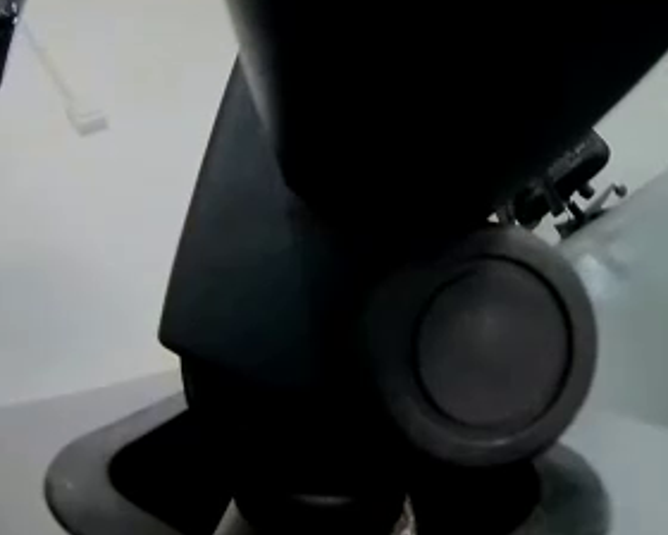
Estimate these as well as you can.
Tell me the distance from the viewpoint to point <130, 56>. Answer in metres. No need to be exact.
1.01m

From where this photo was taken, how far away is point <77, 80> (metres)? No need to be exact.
0.85m

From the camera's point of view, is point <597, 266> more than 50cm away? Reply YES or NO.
YES

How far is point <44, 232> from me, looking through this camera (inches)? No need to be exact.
26in

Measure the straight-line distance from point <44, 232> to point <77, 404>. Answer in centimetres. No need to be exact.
37cm

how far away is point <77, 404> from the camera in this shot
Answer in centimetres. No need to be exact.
58cm

